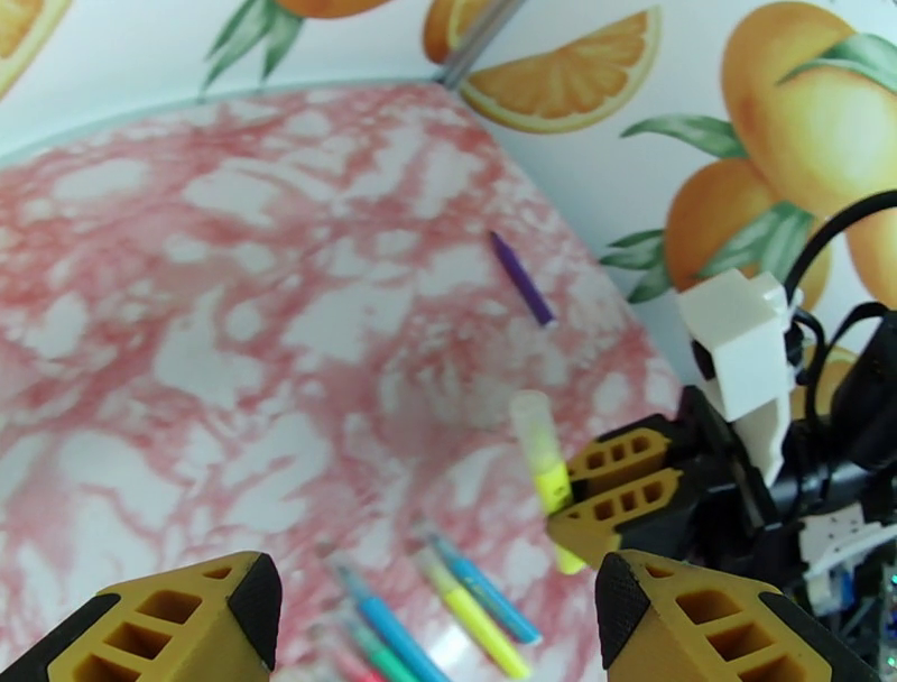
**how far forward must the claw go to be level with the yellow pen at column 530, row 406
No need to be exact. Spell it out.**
ten centimetres

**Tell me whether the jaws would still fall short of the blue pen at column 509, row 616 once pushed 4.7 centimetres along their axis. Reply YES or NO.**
YES

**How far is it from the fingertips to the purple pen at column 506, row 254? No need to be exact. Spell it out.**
forty-three centimetres

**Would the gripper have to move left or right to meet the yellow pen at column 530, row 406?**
right

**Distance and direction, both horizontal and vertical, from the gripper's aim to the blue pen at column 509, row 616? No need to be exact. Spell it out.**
right by five centimetres, then down by twenty-two centimetres

